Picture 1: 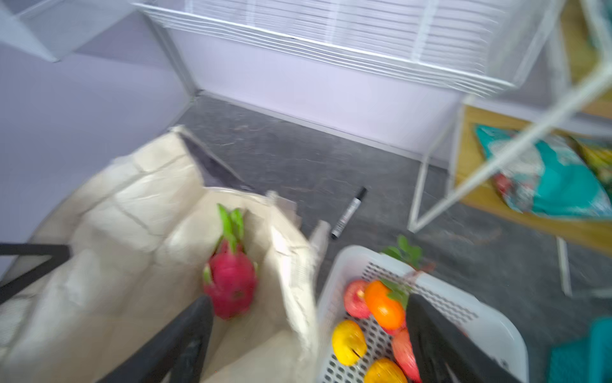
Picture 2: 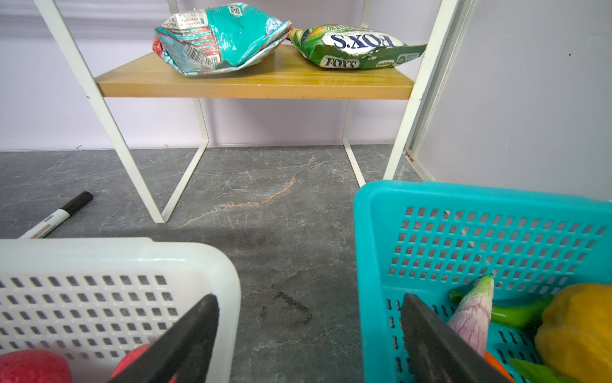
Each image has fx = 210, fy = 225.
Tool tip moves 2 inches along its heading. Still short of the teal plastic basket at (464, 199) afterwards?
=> Yep
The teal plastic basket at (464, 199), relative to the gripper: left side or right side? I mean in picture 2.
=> Right
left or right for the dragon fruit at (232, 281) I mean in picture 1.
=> Left
